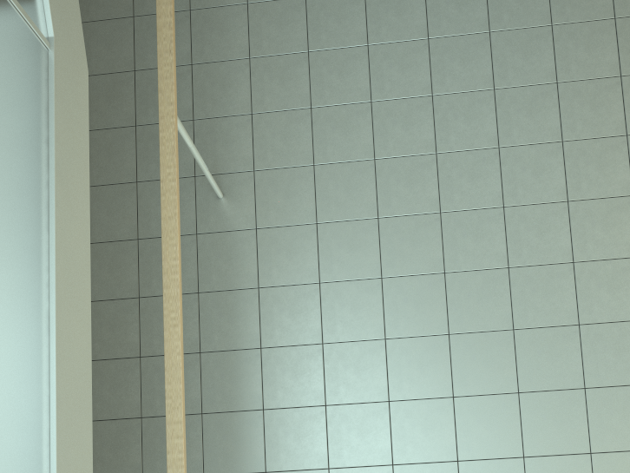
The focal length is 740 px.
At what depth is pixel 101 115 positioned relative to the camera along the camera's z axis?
14.5 ft

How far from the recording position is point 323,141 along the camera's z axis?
13.8ft

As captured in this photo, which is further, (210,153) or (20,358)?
(210,153)

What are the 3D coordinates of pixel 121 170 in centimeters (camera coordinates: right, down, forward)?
(-105, -33, 430)

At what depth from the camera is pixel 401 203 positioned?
13.2ft

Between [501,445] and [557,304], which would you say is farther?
[557,304]

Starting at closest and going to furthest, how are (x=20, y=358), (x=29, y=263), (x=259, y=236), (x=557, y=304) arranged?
(x=20, y=358) → (x=29, y=263) → (x=557, y=304) → (x=259, y=236)

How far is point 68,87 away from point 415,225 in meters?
1.91

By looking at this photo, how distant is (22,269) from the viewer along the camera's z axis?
2131mm

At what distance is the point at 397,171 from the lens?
408 cm

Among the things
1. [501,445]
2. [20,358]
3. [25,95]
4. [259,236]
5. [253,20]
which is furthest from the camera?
[253,20]

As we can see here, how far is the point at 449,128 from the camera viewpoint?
4128 millimetres

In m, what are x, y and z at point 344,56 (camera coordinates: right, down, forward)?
(0.17, -0.92, 4.36)

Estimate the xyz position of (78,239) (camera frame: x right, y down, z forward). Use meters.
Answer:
(-0.76, 0.02, 2.49)

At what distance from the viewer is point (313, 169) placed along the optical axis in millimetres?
4147

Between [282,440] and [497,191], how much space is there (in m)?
1.69

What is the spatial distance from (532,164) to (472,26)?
836 millimetres

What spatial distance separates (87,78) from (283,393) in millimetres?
1707

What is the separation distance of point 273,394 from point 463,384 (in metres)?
0.97

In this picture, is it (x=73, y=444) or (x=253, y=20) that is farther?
(x=253, y=20)

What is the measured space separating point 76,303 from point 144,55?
2.44 meters

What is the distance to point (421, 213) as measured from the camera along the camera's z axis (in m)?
3.98

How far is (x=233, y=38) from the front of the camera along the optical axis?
4491 mm
